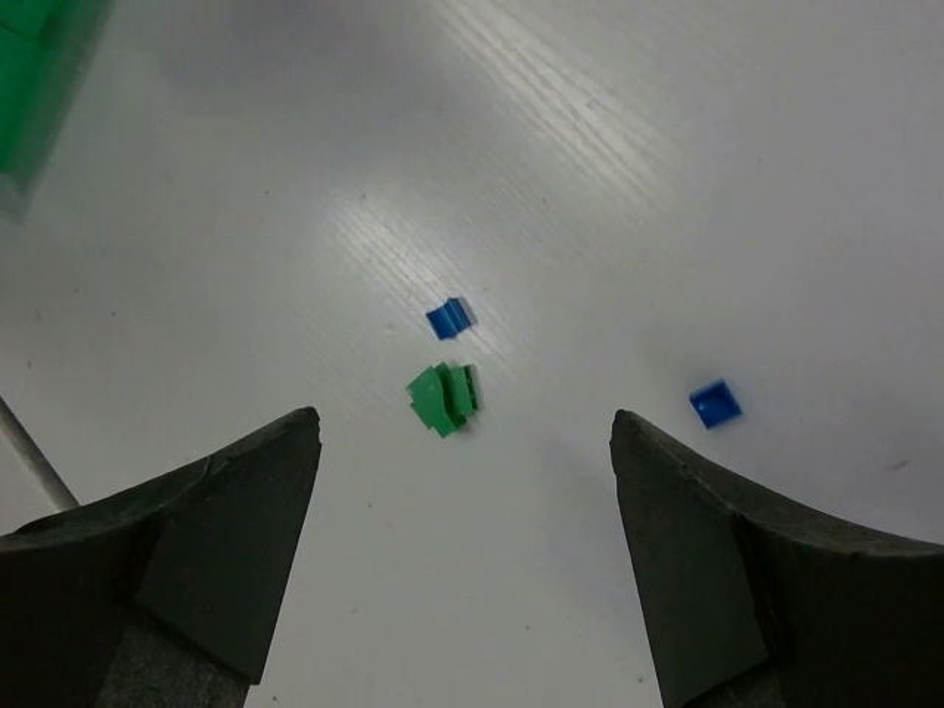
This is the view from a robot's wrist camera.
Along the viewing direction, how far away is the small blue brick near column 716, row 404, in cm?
around 24.5 centimetres

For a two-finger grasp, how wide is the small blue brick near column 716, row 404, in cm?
around 1.6 centimetres

